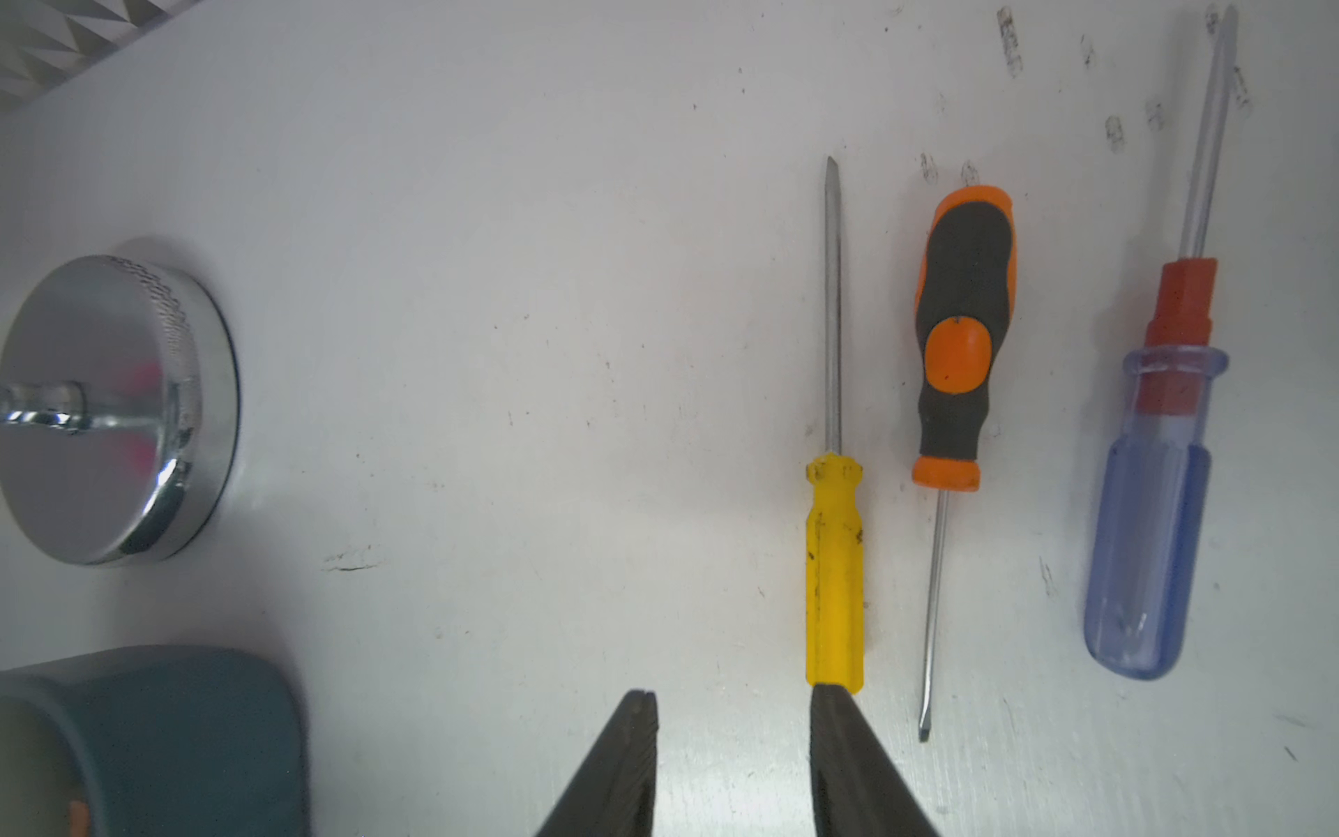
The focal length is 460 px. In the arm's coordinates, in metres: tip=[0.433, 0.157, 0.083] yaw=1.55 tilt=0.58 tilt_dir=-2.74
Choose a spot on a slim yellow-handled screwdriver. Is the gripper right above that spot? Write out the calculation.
Slim yellow-handled screwdriver: pixel (834, 472)
Going straight down, the gripper lands at: (769, 606)
Gap right in the image ≈ 0.022 m
Gap up in the image ≈ 0.044 m
Image right, in the arm's axes = (cos(yaw), sin(yaw)) = (cos(1.55), sin(1.55)) = (0.021, 1.000)
Image up, in the arm's axes = (-sin(yaw), cos(yaw)) = (-1.000, 0.021)
Move = gap right × image right + gap up × image up = 0.022 × (0.021, 1.000) + 0.044 × (-1.000, 0.021) = (-0.044, 0.023) m
Goal = tip + move = (0.433, 0.157) + (-0.044, 0.023) = (0.389, 0.180) m
Length of the move = √((-0.044)² + 0.023²) = 0.050 m
Lined up (within 0.02 m)? 0.050 ≥ 0.02, so no
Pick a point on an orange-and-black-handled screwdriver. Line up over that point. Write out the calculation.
Orange-and-black-handled screwdriver: pixel (969, 266)
Going straight down, the gripper lands at: (769, 606)
Gap right in the image ≈ 0.058 m
Gap up in the image ≈ 0.098 m
Image right, in the arm's axes = (cos(yaw), sin(yaw)) = (cos(1.55), sin(1.55)) = (0.021, 1.000)
Image up, in the arm's axes = (-sin(yaw), cos(yaw)) = (-1.000, 0.021)
Move = gap right × image right + gap up × image up = 0.058 × (0.021, 1.000) + 0.098 × (-1.000, 0.021) = (-0.097, 0.060) m
Goal = tip + move = (0.433, 0.157) + (-0.097, 0.060) = (0.336, 0.217) m
Length of the move = √((-0.097)² + 0.060²) = 0.114 m
Lined up to begin with (within 0.02 m)? 0.114 ≥ 0.02, so no
